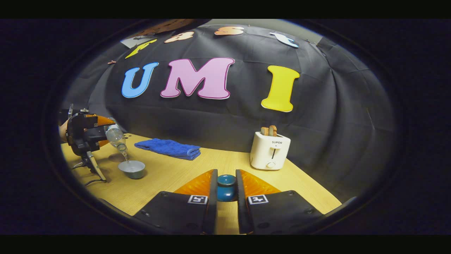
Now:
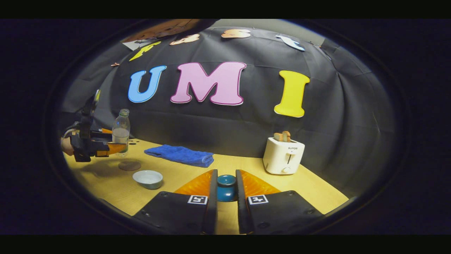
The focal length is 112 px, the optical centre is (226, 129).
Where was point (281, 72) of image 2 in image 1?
[269, 67]
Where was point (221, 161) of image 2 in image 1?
[207, 155]
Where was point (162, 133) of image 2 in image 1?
[153, 127]
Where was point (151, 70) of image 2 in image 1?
[144, 67]
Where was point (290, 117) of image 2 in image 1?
[278, 111]
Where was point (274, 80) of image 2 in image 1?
[262, 75]
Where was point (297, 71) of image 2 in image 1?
[287, 66]
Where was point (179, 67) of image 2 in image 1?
[170, 63]
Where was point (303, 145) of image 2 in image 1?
[288, 140]
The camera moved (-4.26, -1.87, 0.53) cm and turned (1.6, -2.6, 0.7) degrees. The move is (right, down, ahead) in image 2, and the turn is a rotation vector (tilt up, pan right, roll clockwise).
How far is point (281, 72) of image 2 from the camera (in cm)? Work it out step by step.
In image 1: (269, 67)
Lens distortion: too large to triangulate
Depth ~ 48.7 cm
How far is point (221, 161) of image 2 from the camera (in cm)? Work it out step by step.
In image 1: (207, 155)
Lens distortion: too large to triangulate
Depth ~ 52.3 cm
